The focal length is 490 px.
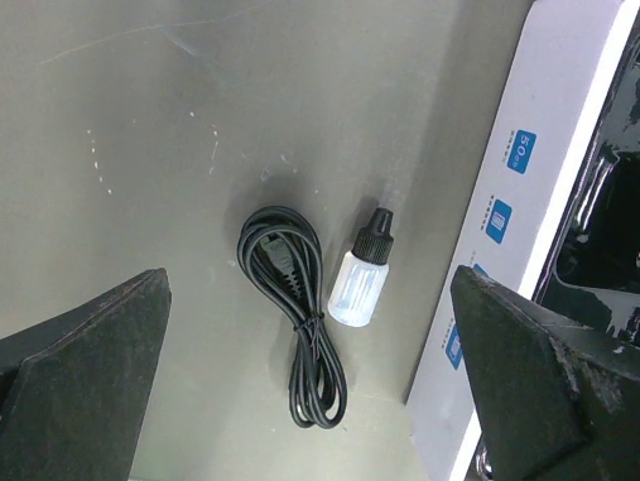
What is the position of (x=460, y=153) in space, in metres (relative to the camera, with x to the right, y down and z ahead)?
(0.063, -0.039, 0.221)

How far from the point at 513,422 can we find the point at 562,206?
0.093 meters

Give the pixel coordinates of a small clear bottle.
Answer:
(360,280)

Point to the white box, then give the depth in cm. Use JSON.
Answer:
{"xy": [539, 167], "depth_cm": 17.9}

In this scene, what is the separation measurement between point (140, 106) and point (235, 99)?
0.127ft

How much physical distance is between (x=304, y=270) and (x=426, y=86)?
0.311 ft

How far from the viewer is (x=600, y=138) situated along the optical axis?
0.212m

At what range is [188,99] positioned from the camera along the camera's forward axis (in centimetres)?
19.8

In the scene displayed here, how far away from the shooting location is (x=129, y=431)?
4.67 inches

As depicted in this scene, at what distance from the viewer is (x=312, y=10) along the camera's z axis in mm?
192

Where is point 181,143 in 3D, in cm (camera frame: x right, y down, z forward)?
(-5.8, -4.1, 20.4)

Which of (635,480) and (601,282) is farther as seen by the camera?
(601,282)

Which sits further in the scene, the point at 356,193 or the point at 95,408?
the point at 356,193

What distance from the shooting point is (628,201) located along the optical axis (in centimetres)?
22.7

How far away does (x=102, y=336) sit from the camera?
102 millimetres

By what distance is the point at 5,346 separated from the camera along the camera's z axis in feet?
0.285

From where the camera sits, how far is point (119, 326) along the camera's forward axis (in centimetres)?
11.1

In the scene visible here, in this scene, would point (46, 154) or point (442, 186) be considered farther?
point (442, 186)

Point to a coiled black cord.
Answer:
(297,323)

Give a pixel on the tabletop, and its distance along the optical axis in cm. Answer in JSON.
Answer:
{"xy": [148, 104], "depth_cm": 19.7}

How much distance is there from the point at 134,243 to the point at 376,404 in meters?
0.149
